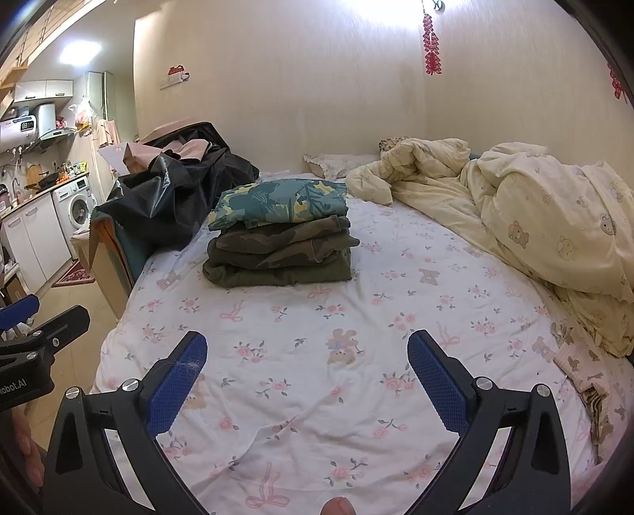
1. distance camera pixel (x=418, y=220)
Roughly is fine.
Roughly 0.80m
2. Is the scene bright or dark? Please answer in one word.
Bright
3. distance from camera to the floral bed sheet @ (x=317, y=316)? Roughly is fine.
Roughly 0.42m
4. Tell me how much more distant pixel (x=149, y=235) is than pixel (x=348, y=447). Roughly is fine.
Roughly 0.29m
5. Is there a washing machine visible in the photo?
Yes, in the background on the left.
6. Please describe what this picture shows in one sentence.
The picture shows a bed with a patterned sheet, a stack of folded fabric items and a rumpled cream quilt, with black gripper jaws in the foreground and a kitchen area in the background.
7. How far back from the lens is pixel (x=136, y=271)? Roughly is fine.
Roughly 0.51m
